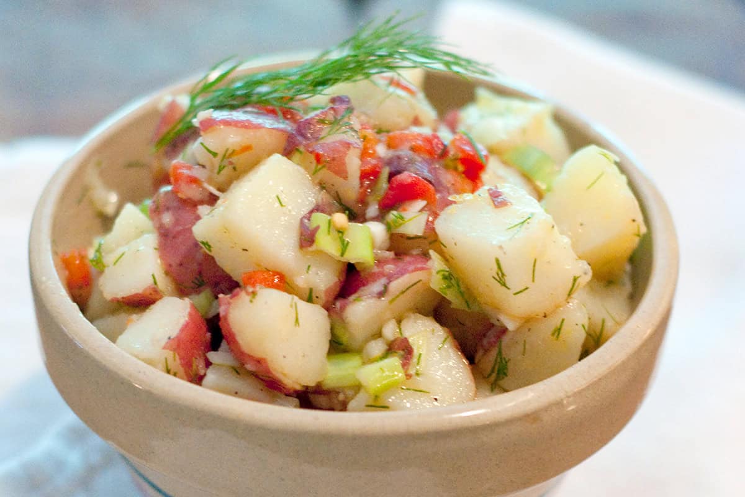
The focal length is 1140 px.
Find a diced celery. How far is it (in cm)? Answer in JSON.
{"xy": [343, 240], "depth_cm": 26.4}
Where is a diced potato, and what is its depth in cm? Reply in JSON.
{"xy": [510, 255], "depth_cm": 26.0}
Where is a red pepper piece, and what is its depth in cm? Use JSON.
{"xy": [369, 163], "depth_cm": 28.2}
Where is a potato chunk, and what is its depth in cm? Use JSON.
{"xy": [269, 230], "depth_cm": 26.5}
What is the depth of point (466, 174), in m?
0.29
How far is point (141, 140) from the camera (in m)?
0.34
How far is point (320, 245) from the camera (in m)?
0.26
